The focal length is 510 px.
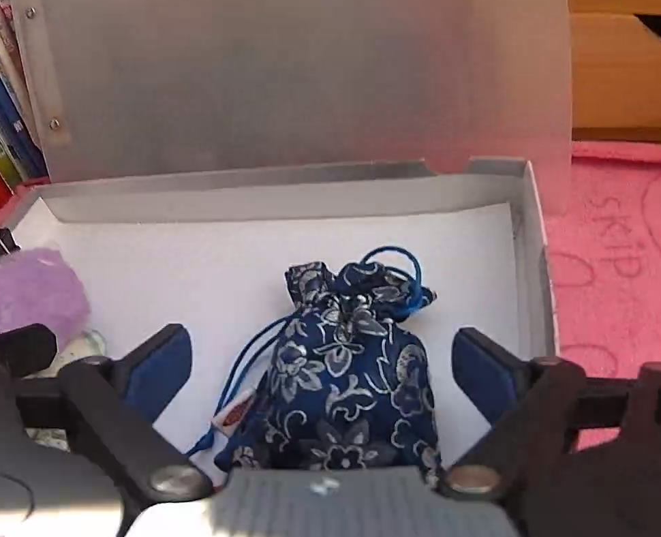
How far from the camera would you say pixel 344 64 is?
23.3cm

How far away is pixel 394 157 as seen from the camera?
253 millimetres

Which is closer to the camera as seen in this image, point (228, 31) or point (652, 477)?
point (652, 477)

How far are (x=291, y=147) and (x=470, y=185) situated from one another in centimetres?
10.2

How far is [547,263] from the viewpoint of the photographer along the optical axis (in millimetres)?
169

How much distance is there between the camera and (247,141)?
27.5cm

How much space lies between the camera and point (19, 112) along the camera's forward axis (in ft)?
1.063

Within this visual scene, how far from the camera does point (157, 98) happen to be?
27.3 centimetres

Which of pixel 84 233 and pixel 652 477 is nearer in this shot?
pixel 652 477

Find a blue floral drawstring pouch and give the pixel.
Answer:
(346, 378)

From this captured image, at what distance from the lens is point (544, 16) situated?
182 mm

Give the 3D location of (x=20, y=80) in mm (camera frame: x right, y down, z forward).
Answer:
(-232, -134, 307)

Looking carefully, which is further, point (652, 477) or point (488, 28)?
point (488, 28)

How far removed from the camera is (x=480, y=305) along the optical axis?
0.661 feet

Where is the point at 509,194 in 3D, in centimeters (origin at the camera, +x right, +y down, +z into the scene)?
(8.1, -3.2, 21.7)

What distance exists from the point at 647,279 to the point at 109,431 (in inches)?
8.28

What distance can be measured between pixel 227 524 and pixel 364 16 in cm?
22.1

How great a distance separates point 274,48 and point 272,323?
0.136m
